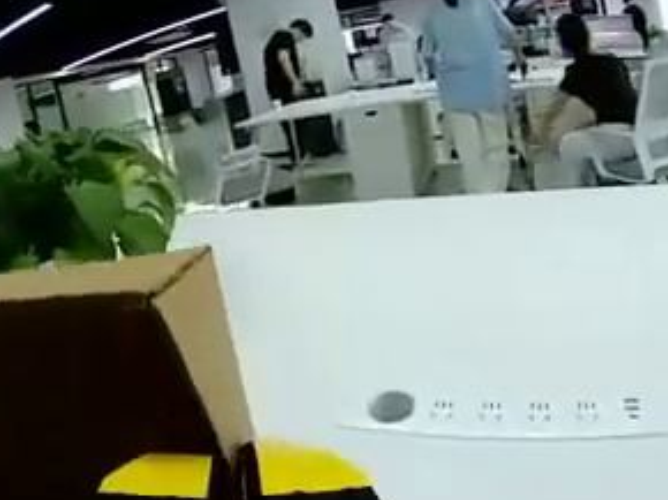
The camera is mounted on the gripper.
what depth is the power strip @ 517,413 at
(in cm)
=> Close to 36.6cm.
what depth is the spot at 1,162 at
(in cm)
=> Close to 44.7cm.
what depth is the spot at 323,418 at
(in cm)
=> Close to 40.6cm.
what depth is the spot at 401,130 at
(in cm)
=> Close to 295.2cm.
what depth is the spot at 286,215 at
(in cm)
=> Close to 97.7cm.
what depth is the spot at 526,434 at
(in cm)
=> Close to 34.3cm.
